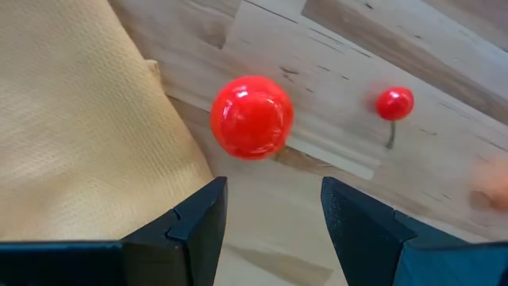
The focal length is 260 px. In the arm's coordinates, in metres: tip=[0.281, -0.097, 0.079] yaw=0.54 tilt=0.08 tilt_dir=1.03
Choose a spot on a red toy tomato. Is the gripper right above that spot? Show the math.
Red toy tomato: at (252, 117)
Going straight down, the gripper lands at: (266, 151)
Error right in the image ≈ -0.010 m
Error up in the image ≈ 0.021 m
Image right, in the arm's axes = (cos(yaw), sin(yaw)) = (cos(0.54), sin(0.54)) = (0.858, 0.514)
Image up, in the arm's axes = (-sin(yaw), cos(yaw)) = (-0.514, 0.858)
Move = error right × image right + error up × image up = -0.010 × (0.858, 0.514) + 0.021 × (-0.514, 0.858) = (-0.019, 0.013) m
Goal = tip + move = (0.281, -0.097) + (-0.019, 0.013) = (0.262, -0.084) m
Length of the move = √((-0.019)² + 0.013²) = 0.023 m
Lined up (within 0.02 m)? 0.023 ≥ 0.02, so no
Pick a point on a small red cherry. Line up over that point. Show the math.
Small red cherry: at (394, 103)
Going straight down, the gripper lands at: (266, 151)
Error right in the image ≈ 0.092 m
Error up in the image ≈ 0.025 m
Image right, in the arm's axes = (cos(yaw), sin(yaw)) = (cos(0.54), sin(0.54)) = (0.858, 0.514)
Image up, in the arm's axes = (-sin(yaw), cos(yaw)) = (-0.514, 0.858)
Move = error right × image right + error up × image up = 0.092 × (0.858, 0.514) + 0.025 × (-0.514, 0.858) = (0.066, 0.069) m
Goal = tip + move = (0.281, -0.097) + (0.066, 0.069) = (0.347, -0.028) m
Length of the move = √(0.066² + 0.069²) = 0.095 m
Lined up already (within 0.02 m)? 0.095 ≥ 0.02, so no
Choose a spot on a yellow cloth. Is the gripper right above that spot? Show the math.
Yellow cloth: at (71, 119)
Going straight down, the gripper lands at: (266, 151)
Error right in the image ≈ -0.127 m
Error up in the image ≈ 0.017 m
Image right, in the arm's axes = (cos(yaw), sin(yaw)) = (cos(0.54), sin(0.54)) = (0.858, 0.514)
Image up, in the arm's axes = (-sin(yaw), cos(yaw)) = (-0.514, 0.858)
Move = error right × image right + error up × image up = -0.127 × (0.858, 0.514) + 0.017 × (-0.514, 0.858) = (-0.118, -0.051) m
Goal = tip + move = (0.281, -0.097) + (-0.118, -0.051) = (0.163, -0.148) m
Length of the move = √((-0.118)² + (-0.051)²) = 0.129 m
Lined up (within 0.02 m)? 0.129 ≥ 0.02, so no
